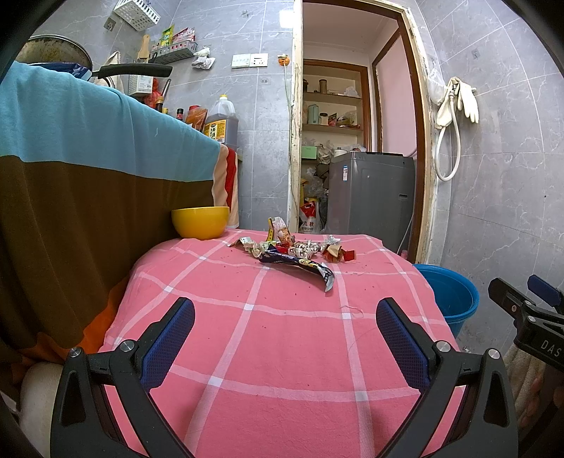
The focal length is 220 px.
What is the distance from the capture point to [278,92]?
2.589 feet

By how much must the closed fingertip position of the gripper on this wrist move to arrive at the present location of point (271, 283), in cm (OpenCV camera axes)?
(-1.4, 2.3, 13.1)

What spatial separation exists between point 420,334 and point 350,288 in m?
0.19

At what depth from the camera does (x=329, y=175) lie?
1.65 m

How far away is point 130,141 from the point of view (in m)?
0.20

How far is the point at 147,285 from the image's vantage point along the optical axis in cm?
21.9

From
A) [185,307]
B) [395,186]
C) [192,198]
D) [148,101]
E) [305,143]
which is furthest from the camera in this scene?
[305,143]

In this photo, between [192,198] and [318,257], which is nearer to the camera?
[318,257]

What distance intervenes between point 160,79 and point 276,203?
0.91 metres

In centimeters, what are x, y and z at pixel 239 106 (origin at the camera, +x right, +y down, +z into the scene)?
(-18.9, -56.8, 80.3)

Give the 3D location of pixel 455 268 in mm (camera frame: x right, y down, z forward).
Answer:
(845, 154, 799)

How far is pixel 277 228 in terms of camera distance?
16.73 inches

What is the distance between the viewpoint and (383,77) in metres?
1.47

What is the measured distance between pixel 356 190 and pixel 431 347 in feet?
4.17

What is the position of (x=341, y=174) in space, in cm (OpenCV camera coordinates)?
(39.1, -41.5, 136.4)

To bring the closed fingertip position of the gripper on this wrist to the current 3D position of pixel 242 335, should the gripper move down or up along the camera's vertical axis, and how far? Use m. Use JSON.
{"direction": "down", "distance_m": 0.053}

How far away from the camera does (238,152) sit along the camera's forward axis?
2.800ft

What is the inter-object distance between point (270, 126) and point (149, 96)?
0.62m

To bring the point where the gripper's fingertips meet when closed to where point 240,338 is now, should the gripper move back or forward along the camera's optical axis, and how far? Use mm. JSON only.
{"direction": "forward", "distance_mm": 43}

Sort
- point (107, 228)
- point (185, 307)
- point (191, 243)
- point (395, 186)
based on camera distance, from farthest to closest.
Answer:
1. point (395, 186)
2. point (191, 243)
3. point (107, 228)
4. point (185, 307)

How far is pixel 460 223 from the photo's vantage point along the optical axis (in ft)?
2.54

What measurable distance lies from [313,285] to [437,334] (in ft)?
0.54

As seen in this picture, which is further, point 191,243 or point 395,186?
point 395,186

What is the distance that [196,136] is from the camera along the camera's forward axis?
0.39m

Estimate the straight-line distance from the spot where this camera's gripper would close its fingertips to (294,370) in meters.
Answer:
0.07

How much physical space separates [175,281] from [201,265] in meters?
0.06
